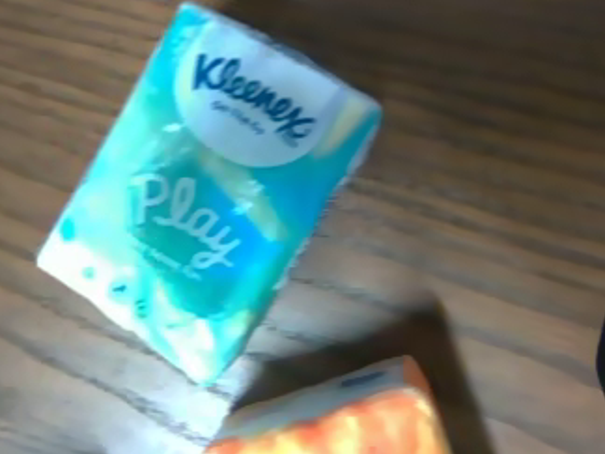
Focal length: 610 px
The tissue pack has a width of 51 millimeters.
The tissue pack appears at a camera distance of 132 millimeters.
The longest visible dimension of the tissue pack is 73 millimeters.
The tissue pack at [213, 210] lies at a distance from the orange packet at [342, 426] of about 54 millimeters.
